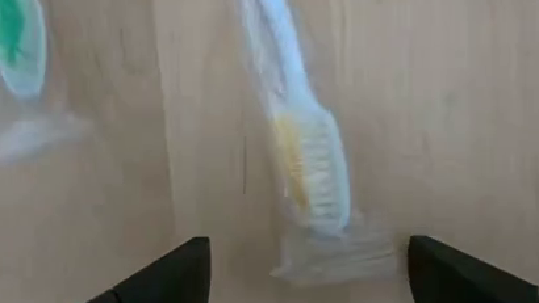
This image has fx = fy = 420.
Quick check: fingertips to the toothbrush near [16, 9], along the approach axis, how far?
=> About 1.1 inches.
Please give the horizontal and the vertical move that line up the jaws with the toothbrush near [16, 9].
=> 3.1 inches left and 2.3 inches up, then it's aligned.
